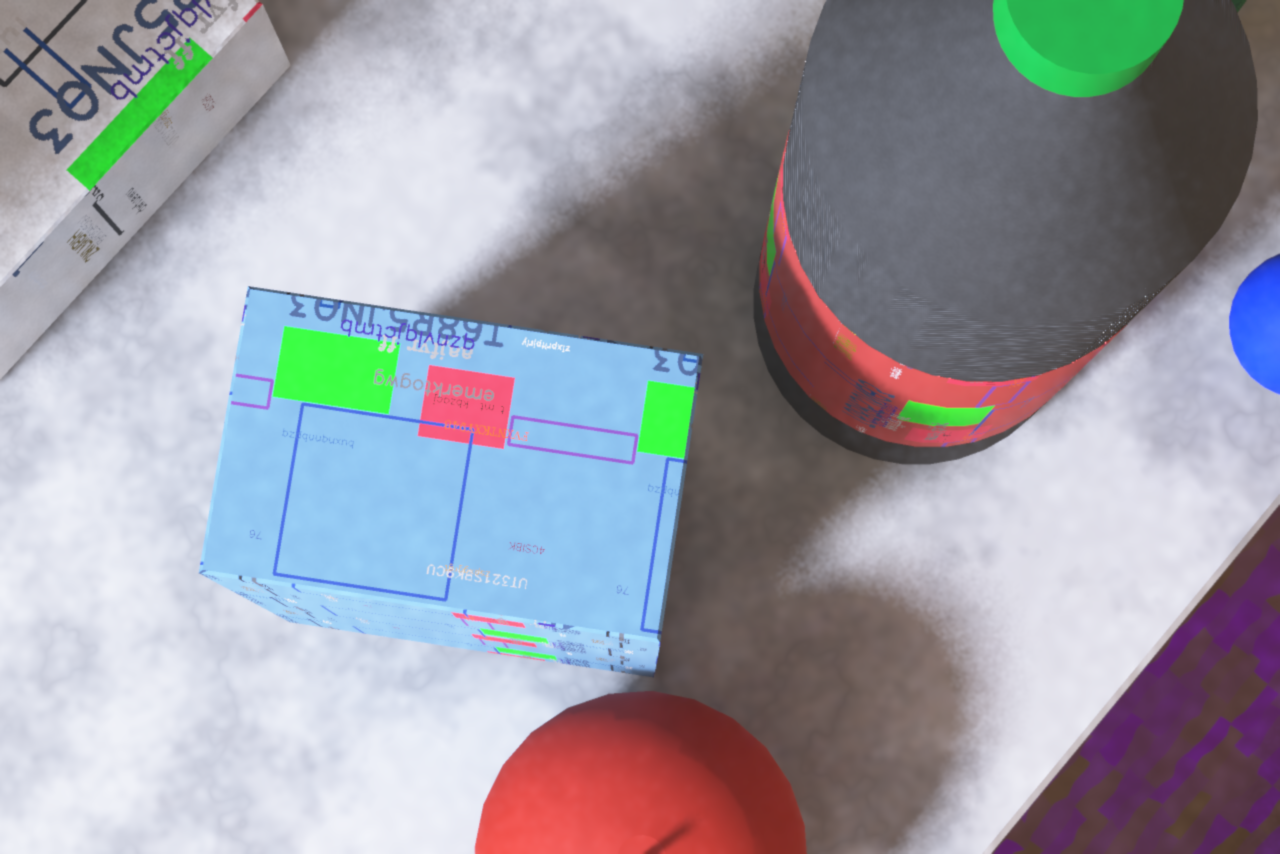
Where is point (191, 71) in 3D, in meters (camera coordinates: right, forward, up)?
(-0.113, 0.738, 0.090)

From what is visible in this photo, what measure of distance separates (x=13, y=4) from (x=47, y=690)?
0.597 ft

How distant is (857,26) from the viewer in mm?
551

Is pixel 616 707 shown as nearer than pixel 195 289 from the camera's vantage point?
Yes

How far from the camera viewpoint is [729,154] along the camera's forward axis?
0.800 metres

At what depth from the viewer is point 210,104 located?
767 mm

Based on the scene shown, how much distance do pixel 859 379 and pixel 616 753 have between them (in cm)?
11.1

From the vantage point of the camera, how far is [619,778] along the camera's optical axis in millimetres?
705

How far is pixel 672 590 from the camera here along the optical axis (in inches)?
30.89

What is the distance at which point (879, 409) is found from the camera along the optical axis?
70.5 cm

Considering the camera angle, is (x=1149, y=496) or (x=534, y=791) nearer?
(x=534, y=791)

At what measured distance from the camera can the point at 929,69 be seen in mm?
526

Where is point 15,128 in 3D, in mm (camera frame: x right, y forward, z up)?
(-157, 736, 75)

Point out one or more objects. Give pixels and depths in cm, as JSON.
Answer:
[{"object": "box", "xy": [452, 480], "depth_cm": 61.9}]

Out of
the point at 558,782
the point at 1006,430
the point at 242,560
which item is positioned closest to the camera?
the point at 242,560

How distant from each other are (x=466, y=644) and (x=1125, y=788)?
93.0 cm

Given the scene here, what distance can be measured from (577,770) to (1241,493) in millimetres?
205

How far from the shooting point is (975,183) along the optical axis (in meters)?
0.531
